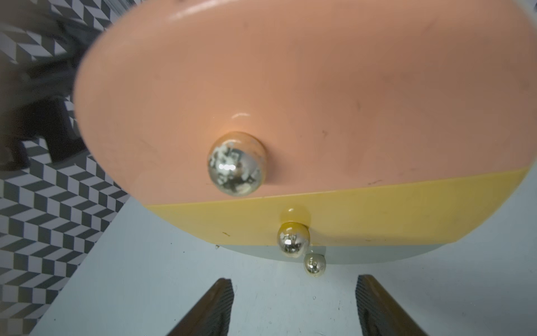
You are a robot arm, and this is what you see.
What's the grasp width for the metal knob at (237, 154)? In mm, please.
Probably around 18 mm.

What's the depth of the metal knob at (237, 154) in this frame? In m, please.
Roughly 0.057 m from the viewpoint.

